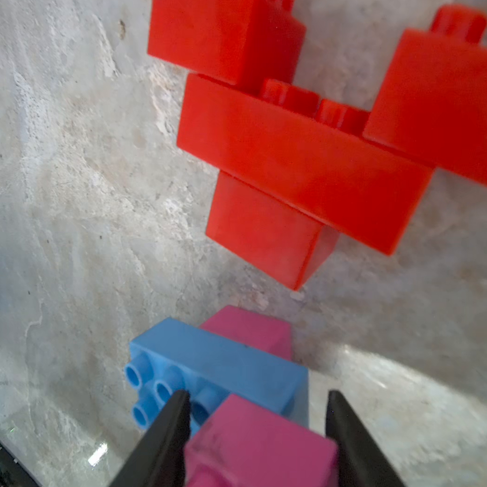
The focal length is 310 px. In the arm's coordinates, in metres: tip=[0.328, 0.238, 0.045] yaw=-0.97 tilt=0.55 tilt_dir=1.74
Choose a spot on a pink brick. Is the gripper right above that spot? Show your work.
Pink brick: at (259, 462)
Spot straight below the gripper: (266, 407)
Error right in the picture ≈ 0.010 m, after correcting for the viewing angle (in raw pixels, the point is left of the landing spot)
Error up in the picture ≈ 0.008 m, after correcting for the viewing angle (in raw pixels, the point is below the landing spot)
Picture right, in the arm's axes = (cos(yaw), sin(yaw)) = (cos(-0.97), sin(-0.97)) = (0.565, -0.825)
Picture up, in the arm's axes = (-sin(yaw), cos(yaw)) = (0.825, 0.565)
Move = error right × picture right + error up × picture up = 0.010 × (0.565, -0.825) + 0.008 × (0.825, 0.565) = (0.012, -0.004) m
New position = tip + move = (0.328, 0.238) + (0.012, -0.004) = (0.340, 0.234) m
Distance to move = √(0.012² + (-0.004)²) = 0.013 m
Lined up (within 0.02 m)? 0.013 < 0.02, so yes
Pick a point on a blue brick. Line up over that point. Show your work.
Blue brick: at (181, 357)
Spot straight below the gripper: (266, 407)
Error right in the picture ≈ -0.029 m
Error up in the picture ≈ 0.009 m
Picture right, in the arm's axes = (cos(yaw), sin(yaw)) = (cos(-0.97), sin(-0.97)) = (0.565, -0.825)
Picture up, in the arm's axes = (-sin(yaw), cos(yaw)) = (0.825, 0.565)
Move = error right × picture right + error up × picture up = -0.029 × (0.565, -0.825) + 0.009 × (0.825, 0.565) = (-0.009, 0.029) m
New position = tip + move = (0.328, 0.238) + (-0.009, 0.029) = (0.319, 0.267) m
Distance to move = √((-0.009)² + 0.029²) = 0.030 m
Lined up to begin with (within 0.02 m)? 0.030 ≥ 0.02, so no
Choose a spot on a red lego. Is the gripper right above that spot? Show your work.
Red lego: at (227, 31)
Spot straight below the gripper: (266, 407)
Error right in the picture ≈ -0.010 m
Error up in the picture ≈ 0.097 m
Picture right, in the arm's axes = (cos(yaw), sin(yaw)) = (cos(-0.97), sin(-0.97)) = (0.565, -0.825)
Picture up, in the arm's axes = (-sin(yaw), cos(yaw)) = (0.825, 0.565)
Move = error right × picture right + error up × picture up = -0.010 × (0.565, -0.825) + 0.097 × (0.825, 0.565) = (0.074, 0.063) m
New position = tip + move = (0.328, 0.238) + (0.074, 0.063) = (0.402, 0.301) m
Distance to move = √(0.074² + 0.063²) = 0.097 m
Lined up (within 0.02 m)? 0.097 ≥ 0.02, so no
